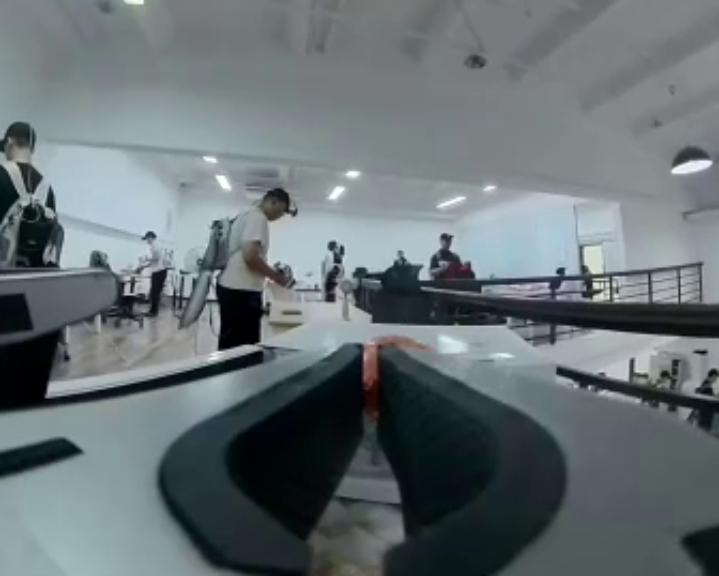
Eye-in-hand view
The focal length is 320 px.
In terms of distance to the camera, which is greater: pixel column 337, row 103 or pixel column 559, row 307?

Pixel column 337, row 103.

In terms of distance to the camera, which is greater: pixel column 189, row 16 or pixel column 471, row 163?

Pixel column 471, row 163.

In terms of distance to the camera, which is greater: pixel column 506, row 101 or pixel column 454, row 26?

Pixel column 506, row 101.

So how far away from us is pixel column 230, row 67 in this picture? A rough figure will do.

9 feet.

Can you estimate how far pixel column 454, row 26 is from pixel column 230, row 67? A rough figure will do.

8 feet.

